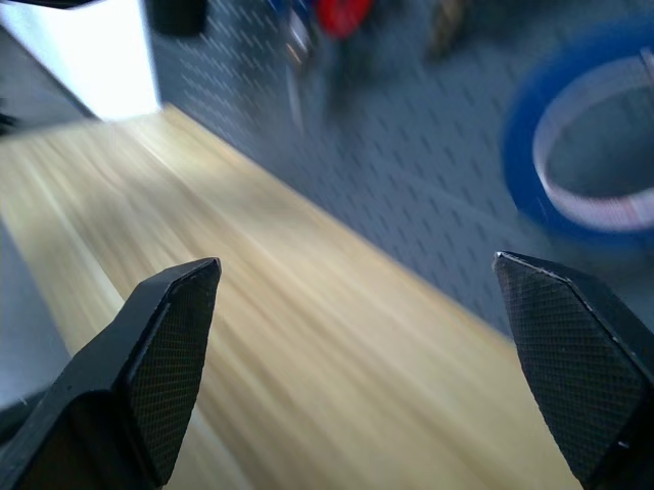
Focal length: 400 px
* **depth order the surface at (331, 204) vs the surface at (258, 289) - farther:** the surface at (331, 204)
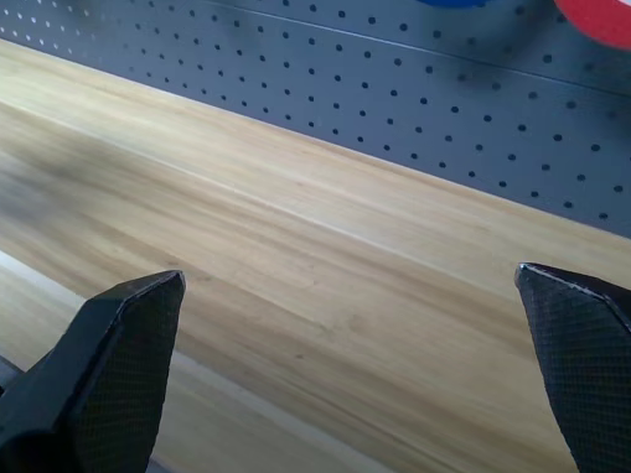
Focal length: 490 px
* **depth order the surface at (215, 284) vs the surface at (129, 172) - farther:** the surface at (129, 172)
